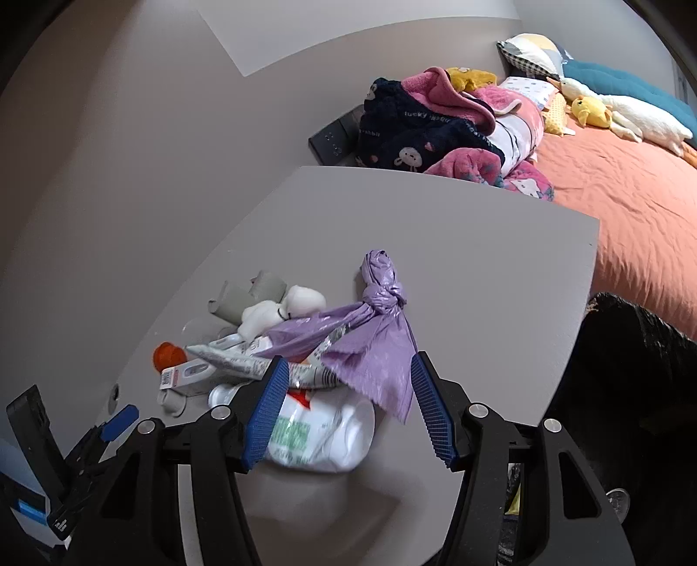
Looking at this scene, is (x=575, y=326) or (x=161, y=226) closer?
(x=575, y=326)

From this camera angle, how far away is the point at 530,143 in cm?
50.5

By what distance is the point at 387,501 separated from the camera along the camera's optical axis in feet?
0.420

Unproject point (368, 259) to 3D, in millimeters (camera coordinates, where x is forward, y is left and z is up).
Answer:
(226, -16, 29)

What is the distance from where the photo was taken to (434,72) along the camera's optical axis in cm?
34.1

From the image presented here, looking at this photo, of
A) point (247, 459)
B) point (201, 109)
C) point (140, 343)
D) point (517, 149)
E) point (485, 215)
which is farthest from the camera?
point (517, 149)

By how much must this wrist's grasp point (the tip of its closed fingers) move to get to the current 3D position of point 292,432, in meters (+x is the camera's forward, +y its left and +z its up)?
(0.012, 0.035, -0.047)

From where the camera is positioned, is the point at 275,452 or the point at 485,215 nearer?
the point at 275,452

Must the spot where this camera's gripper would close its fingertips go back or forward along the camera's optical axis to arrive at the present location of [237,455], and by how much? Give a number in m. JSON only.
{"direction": "back", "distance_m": 0.069}

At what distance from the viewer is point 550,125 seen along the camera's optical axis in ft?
2.116

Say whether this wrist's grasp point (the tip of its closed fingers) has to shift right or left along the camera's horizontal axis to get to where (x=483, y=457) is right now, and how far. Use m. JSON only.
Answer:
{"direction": "right", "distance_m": 0.034}

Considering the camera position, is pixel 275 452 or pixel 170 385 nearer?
pixel 275 452

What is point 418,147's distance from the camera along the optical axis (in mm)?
398

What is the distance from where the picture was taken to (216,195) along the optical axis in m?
0.393

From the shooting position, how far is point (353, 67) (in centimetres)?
44.1

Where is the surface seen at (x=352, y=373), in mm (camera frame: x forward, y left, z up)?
(130, -1, -40)

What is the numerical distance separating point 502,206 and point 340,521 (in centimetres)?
29.9

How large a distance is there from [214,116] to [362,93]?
344mm

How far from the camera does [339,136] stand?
49.5 centimetres

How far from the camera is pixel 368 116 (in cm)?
43.7

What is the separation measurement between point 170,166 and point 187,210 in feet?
0.270

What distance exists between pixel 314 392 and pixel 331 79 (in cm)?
57.6

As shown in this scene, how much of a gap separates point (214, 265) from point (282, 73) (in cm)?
37.5

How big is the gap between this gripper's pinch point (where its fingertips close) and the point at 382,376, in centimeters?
1.9

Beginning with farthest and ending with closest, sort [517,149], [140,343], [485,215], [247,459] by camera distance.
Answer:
[517,149], [140,343], [485,215], [247,459]

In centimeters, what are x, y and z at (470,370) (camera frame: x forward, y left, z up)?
(15.8, -7.9, -5.1)

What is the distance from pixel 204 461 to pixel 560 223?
0.287 metres
